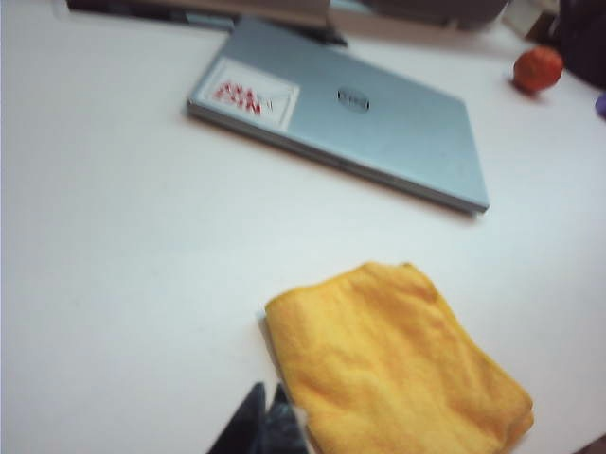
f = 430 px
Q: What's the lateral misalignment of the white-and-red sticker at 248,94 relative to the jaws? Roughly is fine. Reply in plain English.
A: The left/right displacement of the white-and-red sticker at 248,94 relative to the tool tip is 6 centimeters left.
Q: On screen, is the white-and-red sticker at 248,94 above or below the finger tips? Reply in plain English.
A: The white-and-red sticker at 248,94 appears above the finger tips in the photo.
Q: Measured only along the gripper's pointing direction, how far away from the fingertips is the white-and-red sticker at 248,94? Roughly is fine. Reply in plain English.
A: The fingertips would come level with the white-and-red sticker at 248,94 after a forward move of 39 centimeters.
